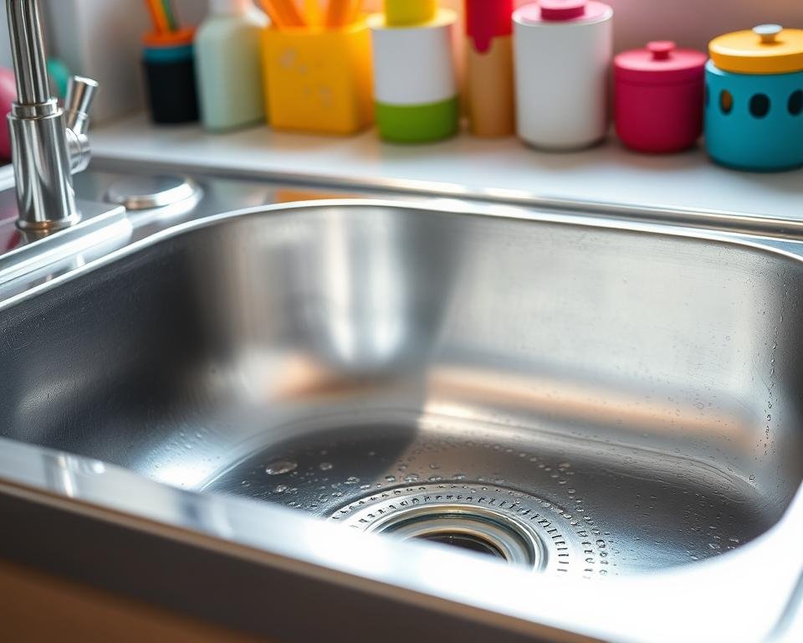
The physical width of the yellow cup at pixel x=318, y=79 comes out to 0.1 metres.
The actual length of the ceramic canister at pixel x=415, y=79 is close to 0.1 metres.
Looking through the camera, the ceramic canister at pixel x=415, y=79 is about 1.5 metres away.
